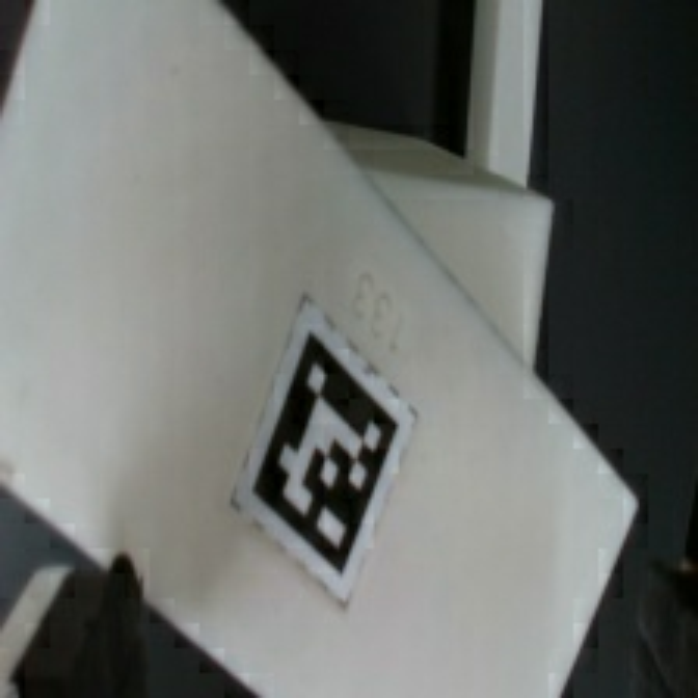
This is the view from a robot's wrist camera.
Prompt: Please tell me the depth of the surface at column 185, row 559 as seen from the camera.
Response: About 8.8cm.

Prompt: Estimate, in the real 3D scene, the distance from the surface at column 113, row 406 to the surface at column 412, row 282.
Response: Estimated: 5.2cm.

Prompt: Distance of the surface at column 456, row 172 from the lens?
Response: I'd estimate 14.2cm.

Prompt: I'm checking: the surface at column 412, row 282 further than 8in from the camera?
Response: no

